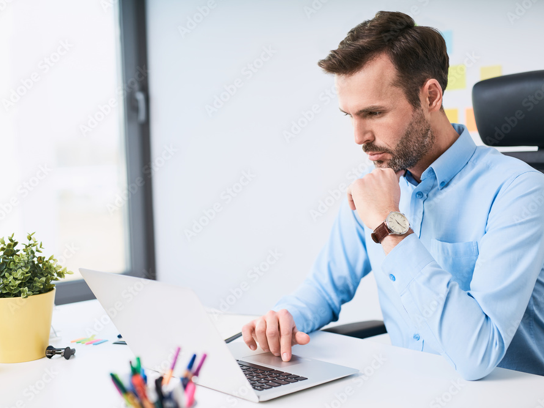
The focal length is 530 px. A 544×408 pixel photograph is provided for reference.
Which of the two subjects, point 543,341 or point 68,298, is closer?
point 543,341

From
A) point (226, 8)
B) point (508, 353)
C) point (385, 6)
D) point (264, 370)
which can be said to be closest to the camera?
point (264, 370)

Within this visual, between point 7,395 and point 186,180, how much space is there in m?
1.85

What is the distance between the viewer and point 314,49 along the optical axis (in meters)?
2.25

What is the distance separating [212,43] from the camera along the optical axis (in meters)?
2.51

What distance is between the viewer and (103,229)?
2.53 m

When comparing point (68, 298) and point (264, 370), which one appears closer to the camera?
point (264, 370)

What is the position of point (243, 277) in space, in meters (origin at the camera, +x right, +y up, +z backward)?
(-0.14, -0.36, -2.55)

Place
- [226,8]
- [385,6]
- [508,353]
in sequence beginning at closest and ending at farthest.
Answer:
[508,353] < [385,6] < [226,8]

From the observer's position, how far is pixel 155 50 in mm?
2596

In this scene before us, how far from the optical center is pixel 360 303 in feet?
7.28

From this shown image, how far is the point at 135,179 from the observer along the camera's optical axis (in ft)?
8.60

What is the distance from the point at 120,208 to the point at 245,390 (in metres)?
1.97

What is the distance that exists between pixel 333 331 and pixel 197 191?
1.49 meters

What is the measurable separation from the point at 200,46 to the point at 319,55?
25.0 inches

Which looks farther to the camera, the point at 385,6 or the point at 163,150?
the point at 163,150

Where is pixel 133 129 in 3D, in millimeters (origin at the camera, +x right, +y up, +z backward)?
(-681, 366, -2585)

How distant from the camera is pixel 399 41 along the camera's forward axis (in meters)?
1.23

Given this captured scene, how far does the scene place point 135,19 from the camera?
2554 millimetres

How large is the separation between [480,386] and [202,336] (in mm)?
453

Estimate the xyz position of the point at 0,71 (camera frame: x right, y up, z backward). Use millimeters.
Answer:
(-1084, 528, -2114)

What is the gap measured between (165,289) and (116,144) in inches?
75.7

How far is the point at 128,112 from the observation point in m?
2.55
